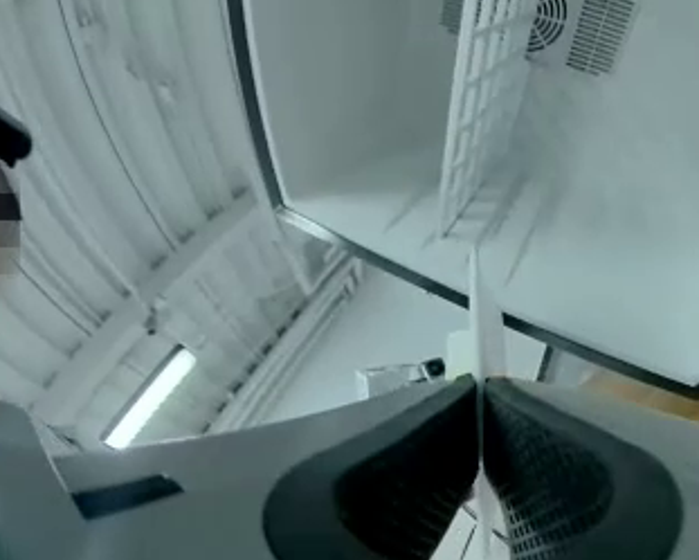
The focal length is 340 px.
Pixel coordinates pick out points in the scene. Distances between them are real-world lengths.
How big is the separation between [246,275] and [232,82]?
1964 millimetres

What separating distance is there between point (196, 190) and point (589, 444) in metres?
3.21

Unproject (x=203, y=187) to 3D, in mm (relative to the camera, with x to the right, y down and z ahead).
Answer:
(-1268, -728, 2924)

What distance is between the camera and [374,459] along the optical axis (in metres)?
0.07

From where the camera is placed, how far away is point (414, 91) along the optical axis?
0.42 meters

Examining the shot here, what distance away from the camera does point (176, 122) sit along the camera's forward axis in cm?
241.9

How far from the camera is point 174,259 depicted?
2952mm

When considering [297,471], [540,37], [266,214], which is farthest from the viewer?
[266,214]

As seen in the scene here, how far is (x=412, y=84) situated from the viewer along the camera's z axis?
1.360 feet

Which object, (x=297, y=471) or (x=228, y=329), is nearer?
(x=297, y=471)

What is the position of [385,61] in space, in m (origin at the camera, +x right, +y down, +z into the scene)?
(0.030, -0.275, 0.382)

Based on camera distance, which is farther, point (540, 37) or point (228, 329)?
point (228, 329)

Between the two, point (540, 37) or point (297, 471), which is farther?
point (540, 37)

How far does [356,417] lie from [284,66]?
1.061ft

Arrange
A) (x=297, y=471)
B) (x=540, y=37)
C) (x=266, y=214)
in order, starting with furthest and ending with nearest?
(x=266, y=214), (x=540, y=37), (x=297, y=471)

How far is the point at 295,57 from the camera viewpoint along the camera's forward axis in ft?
0.99

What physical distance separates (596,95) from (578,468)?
43.9cm

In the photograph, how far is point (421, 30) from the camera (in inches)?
13.98

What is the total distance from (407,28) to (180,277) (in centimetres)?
291.4

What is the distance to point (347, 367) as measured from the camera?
4526mm

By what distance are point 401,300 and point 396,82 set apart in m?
4.45

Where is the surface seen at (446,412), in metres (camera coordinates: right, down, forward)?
(0.025, 0.038, 0.092)

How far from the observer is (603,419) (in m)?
0.06
